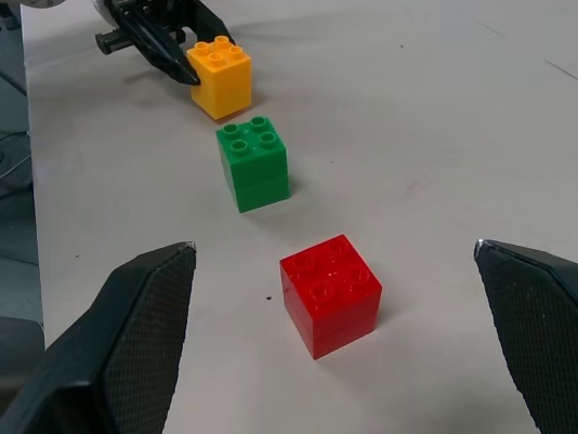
Let me know the depth of point 317,241. No need to be exact. 9 in.
For this image, determine the depth of point 356,343. No need to be exact. 7 in.
Which is further off, point 165,233 or point 37,101? Point 37,101.
What's the z-distance of point 513,238 from the camera? No need to be exact. 8 in.
